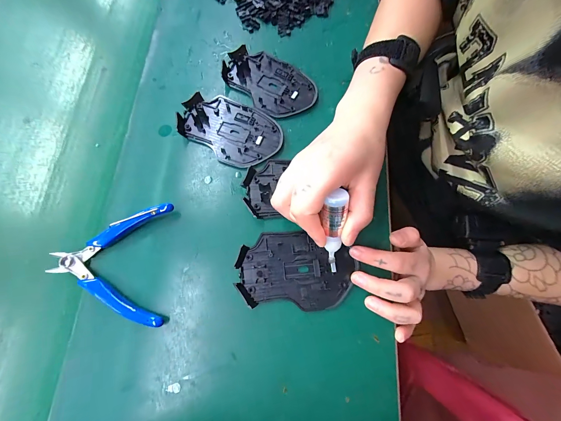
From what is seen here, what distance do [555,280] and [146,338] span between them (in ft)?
1.440

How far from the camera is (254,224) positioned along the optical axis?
10.34 inches

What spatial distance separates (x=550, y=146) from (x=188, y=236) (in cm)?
31.7

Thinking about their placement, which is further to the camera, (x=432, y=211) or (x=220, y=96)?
(x=432, y=211)

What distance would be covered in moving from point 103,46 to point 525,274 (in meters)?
0.592

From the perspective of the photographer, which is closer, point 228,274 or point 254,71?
point 228,274

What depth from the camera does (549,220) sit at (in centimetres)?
21.6

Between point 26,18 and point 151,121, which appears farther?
point 26,18

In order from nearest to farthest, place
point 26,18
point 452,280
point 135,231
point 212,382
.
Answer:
1. point 212,382
2. point 135,231
3. point 452,280
4. point 26,18

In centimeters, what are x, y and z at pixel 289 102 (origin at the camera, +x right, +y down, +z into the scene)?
(1.0, -12.8, 30.3)

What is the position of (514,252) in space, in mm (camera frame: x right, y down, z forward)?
(290, 51, 315)

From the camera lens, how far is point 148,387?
0.222 meters

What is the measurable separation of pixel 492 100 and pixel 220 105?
0.885 feet

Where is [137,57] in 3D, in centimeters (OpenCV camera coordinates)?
(-18.8, -20.1, 33.5)

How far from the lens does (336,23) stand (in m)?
0.345

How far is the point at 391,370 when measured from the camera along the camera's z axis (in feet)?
0.762

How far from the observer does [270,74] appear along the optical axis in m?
0.315

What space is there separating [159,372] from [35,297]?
0.149m

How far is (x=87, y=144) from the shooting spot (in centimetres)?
29.5

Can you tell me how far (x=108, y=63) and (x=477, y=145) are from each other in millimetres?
440

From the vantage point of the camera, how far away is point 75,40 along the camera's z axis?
0.337 meters

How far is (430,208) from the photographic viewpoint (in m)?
0.395

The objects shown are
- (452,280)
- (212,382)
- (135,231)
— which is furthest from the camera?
(452,280)
